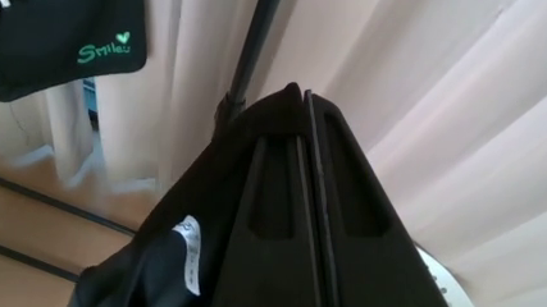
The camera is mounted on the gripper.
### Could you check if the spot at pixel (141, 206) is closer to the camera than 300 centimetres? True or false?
true

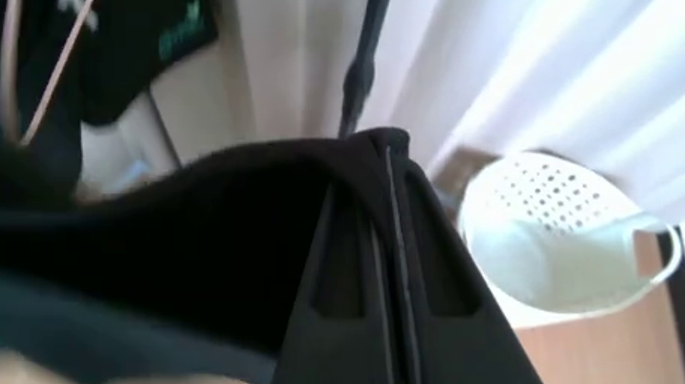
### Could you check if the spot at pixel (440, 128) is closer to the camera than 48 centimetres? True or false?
false

